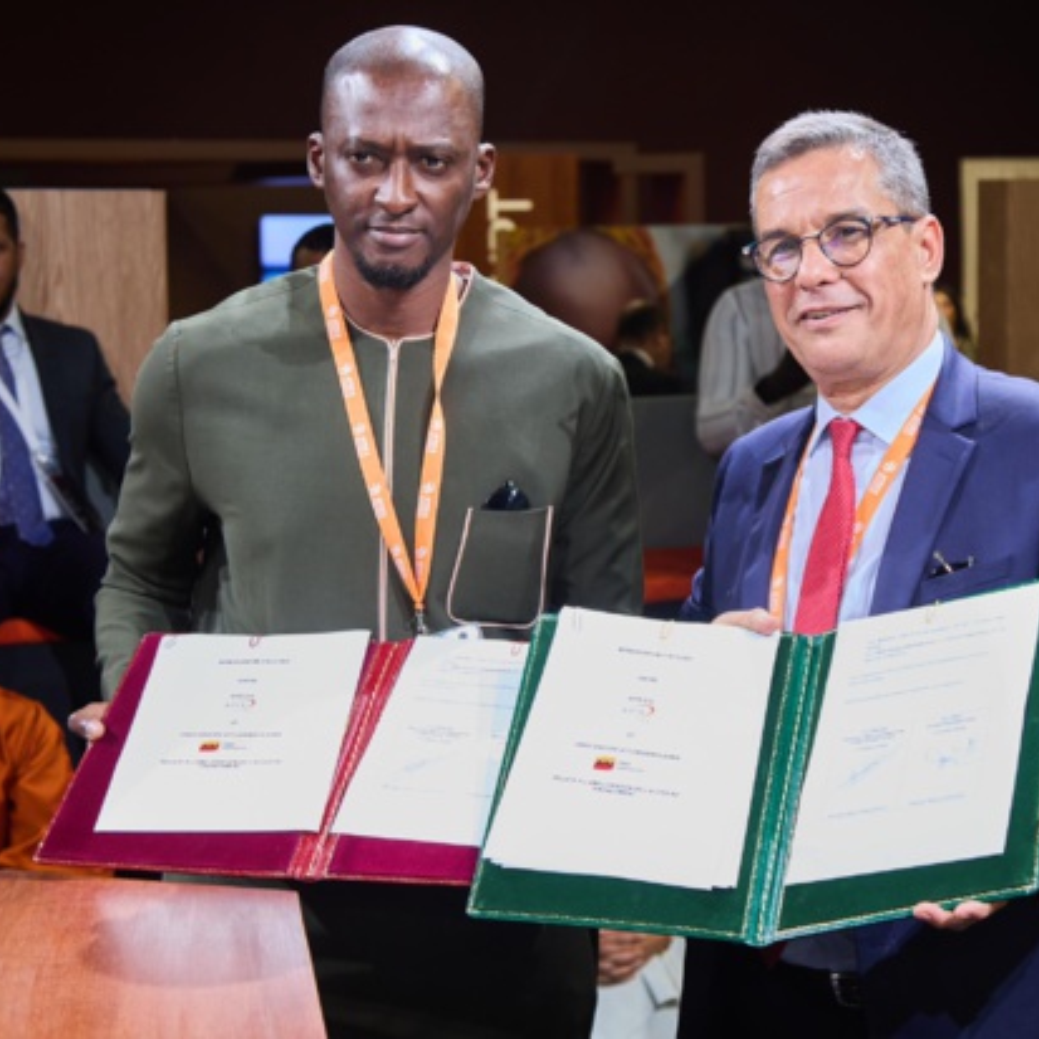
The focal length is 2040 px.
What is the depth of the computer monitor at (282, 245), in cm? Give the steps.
Edges: (257, 221), (332, 221)
Real span ≈ 23.2 cm
Span in pixels = 332 - 257 = 75 px
Distance from the camera = focal length × real span / span in pixels = 2040 × 23.2 / 75 = 631.0 cm
